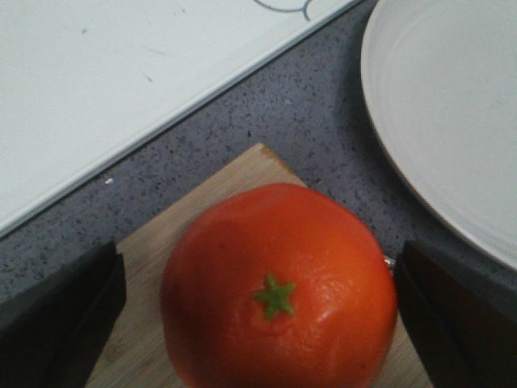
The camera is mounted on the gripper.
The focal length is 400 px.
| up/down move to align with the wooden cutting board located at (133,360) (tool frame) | down by 3.6 centimeters |
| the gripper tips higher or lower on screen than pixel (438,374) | higher |
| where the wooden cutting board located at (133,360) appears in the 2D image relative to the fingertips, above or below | below |
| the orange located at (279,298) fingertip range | 2.0 centimeters |
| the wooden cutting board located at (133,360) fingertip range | 5.7 centimeters |
